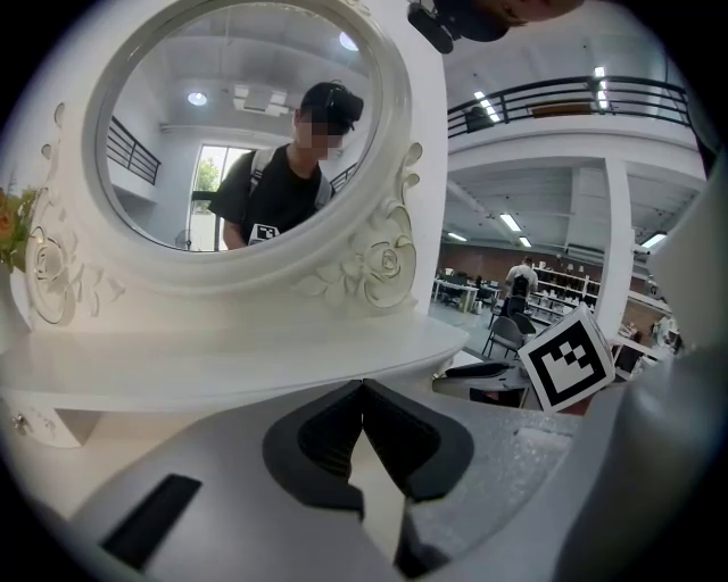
Does the camera see pixel (313, 272) from a shorter distance than pixel (371, 388)? Answer yes or no.
No.
How far is pixel (261, 254) from me, looking through this camera? (in centimeters) Roughly is fine.
17
Which one is closer up, pixel (323, 370) or pixel (493, 196)?
pixel (323, 370)
I want to know how far pixel (433, 364) is from the camera. (in centimeters) Roughly is fine.
19
Guess how far pixel (406, 149) is from the lens. (in centimeters) Roughly is fine.
24
Compute the norm of the vector from pixel (323, 370) to pixel (433, 364). (in centimeters) Roughly is fine.
13
How far are pixel (406, 149) and pixel (493, 196) from each other? (in centimeters) Roughly is fine.
368
Length of the straight line joining pixel (261, 254) and pixel (371, 388)? (in centimeters) Roughly is fine.
17
